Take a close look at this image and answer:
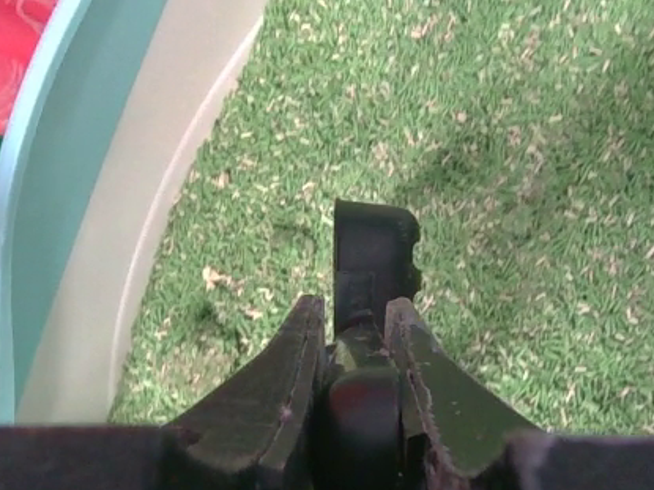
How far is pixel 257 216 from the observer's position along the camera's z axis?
37.5 centimetres

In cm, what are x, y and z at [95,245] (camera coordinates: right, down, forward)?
(-12.0, 0.0, 35.9)

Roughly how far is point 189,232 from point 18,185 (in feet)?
0.398

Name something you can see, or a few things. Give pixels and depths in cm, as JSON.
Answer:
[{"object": "handle", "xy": [377, 251], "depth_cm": 20.4}]

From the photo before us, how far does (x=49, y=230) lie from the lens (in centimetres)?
31.7

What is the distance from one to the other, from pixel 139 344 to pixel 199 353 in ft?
0.124

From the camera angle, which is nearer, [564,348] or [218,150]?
[564,348]

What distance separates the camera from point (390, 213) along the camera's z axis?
21.1 centimetres

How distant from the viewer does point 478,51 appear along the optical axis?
32.2 centimetres

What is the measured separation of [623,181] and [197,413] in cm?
26.0

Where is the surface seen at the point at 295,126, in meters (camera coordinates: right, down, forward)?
(-0.017, -0.064, 0.367)

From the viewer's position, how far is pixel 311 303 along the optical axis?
0.151m

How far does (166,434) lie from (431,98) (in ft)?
1.021

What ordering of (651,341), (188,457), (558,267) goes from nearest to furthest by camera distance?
(188,457) → (651,341) → (558,267)

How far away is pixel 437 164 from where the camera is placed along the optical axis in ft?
1.100

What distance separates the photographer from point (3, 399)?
1.045ft

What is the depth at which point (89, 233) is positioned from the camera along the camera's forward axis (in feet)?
1.154
